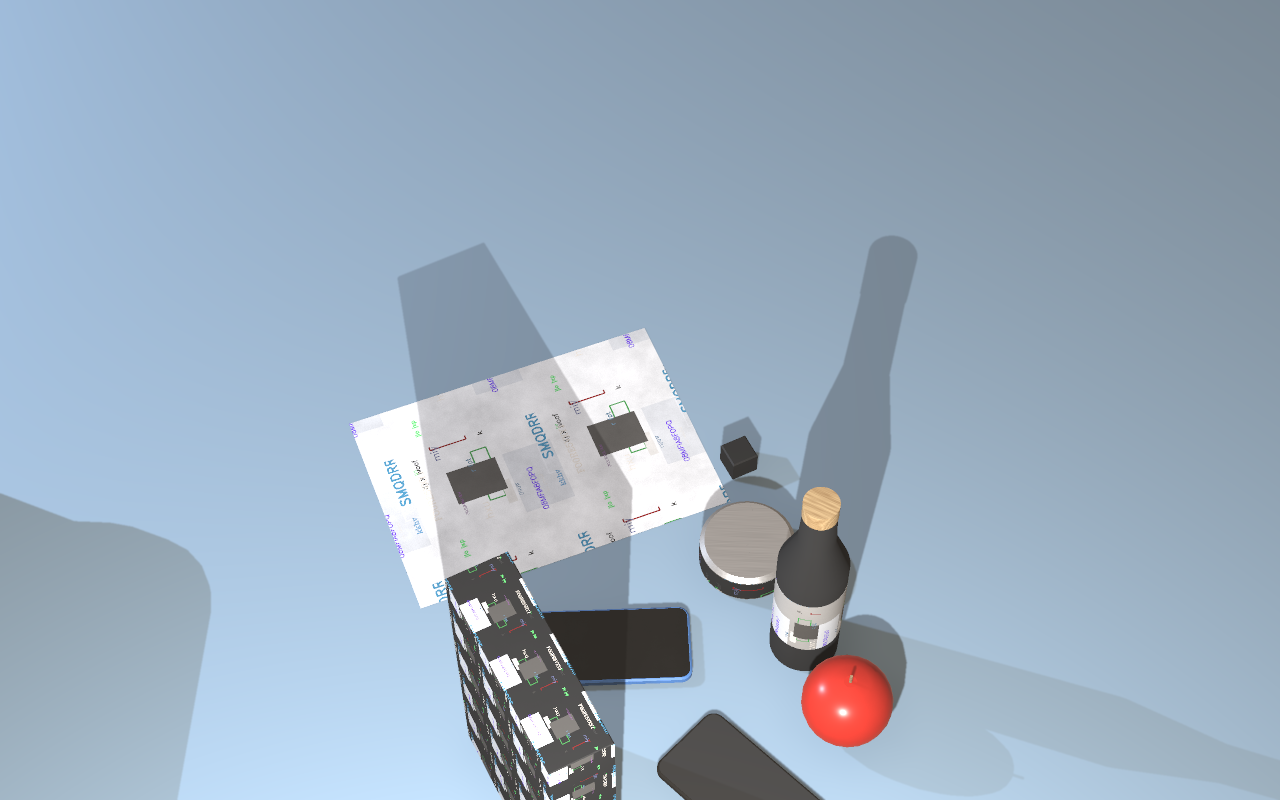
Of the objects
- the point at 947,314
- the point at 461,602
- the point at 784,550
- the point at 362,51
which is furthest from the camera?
the point at 362,51

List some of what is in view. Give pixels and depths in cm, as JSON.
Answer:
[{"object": "can", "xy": [743, 548], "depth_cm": 189.8}]

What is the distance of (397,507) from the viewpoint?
6.439ft

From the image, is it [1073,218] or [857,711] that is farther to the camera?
[1073,218]

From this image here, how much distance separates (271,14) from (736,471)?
0.76 m

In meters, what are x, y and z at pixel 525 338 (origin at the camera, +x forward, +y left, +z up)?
(2.069, 0.110, 0.059)

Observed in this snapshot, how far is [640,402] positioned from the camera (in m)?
2.03

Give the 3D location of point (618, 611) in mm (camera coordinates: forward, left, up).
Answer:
(1894, 19, -186)

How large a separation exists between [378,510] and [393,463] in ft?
0.17

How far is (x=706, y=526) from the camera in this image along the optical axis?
6.271 ft

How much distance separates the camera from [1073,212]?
2.15m

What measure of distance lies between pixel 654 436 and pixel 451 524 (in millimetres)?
207

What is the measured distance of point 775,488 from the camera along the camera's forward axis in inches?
77.72

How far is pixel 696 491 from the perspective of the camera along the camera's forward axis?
1.97 m

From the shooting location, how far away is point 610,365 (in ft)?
6.73

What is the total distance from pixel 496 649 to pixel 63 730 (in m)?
0.48

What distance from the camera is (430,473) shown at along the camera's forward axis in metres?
1.98

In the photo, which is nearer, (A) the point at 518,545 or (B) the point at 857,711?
(B) the point at 857,711
